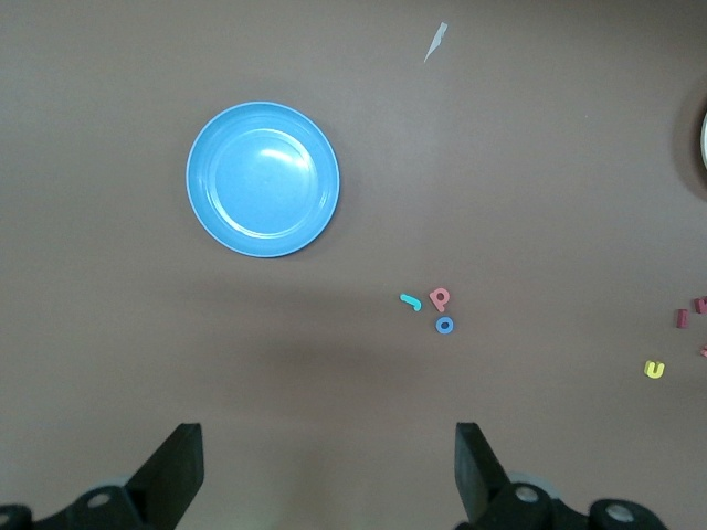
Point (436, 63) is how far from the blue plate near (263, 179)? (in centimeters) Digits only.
27.7
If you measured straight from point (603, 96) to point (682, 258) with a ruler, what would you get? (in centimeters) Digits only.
25.8
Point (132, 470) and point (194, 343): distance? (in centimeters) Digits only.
22.9
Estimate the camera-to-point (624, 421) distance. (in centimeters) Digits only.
64.4
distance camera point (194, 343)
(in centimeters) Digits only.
61.6
